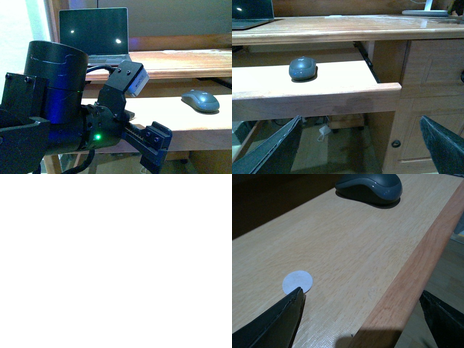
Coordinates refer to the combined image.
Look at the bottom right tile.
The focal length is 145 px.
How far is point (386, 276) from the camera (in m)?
0.122
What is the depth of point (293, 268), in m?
0.126
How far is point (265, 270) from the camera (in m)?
0.124
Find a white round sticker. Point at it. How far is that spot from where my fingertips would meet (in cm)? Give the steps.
Where the fingertips would meet: at (360, 293), depth ≈ 10.2 cm
White round sticker: at (297, 282), depth ≈ 11.7 cm
Forward = object depth − fingertip depth = 11.7 − 10.2 = 1.5 cm
Right of the fingertips ≈ -4.9 cm
Down from the fingertips ≈ -0.6 cm
Total distance = √(forward² + right² + down²) = √(1.5² + (-4.9)² + (-0.6)²) = 5.2 cm
